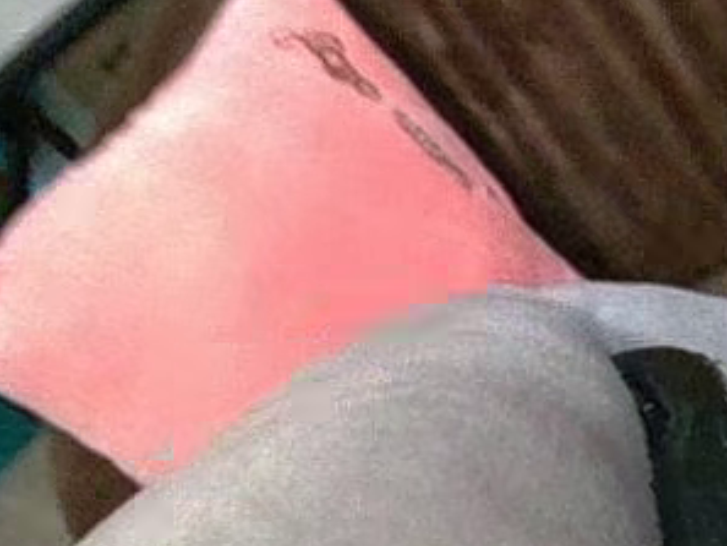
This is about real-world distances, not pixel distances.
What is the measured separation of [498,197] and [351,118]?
9.9 cm

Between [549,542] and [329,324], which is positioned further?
[329,324]

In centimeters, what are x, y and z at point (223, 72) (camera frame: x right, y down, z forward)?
(-6.9, -10.2, 52.2)

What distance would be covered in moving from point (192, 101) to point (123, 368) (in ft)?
0.450

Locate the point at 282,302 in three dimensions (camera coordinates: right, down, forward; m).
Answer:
(-0.037, 0.014, 0.480)

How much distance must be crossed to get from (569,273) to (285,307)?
0.196m

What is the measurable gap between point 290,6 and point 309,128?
81mm

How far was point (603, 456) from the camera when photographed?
0.208 ft

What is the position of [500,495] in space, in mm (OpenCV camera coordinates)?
(8, 13, 58)

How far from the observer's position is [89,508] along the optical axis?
0.590 meters

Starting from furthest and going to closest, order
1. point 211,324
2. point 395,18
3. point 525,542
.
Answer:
1. point 395,18
2. point 211,324
3. point 525,542

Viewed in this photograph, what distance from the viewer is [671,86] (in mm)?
599

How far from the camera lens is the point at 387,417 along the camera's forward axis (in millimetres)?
63

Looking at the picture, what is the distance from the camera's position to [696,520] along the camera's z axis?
6.1cm

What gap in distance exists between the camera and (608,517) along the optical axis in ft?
0.196

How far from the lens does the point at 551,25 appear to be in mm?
597

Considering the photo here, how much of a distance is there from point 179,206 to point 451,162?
147mm

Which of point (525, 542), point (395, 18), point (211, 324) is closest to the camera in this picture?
point (525, 542)

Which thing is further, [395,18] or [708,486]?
[395,18]

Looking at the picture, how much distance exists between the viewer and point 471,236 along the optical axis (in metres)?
0.527

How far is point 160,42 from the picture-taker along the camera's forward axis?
658 mm

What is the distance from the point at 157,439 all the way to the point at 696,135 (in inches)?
14.54

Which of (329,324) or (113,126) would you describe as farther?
(113,126)
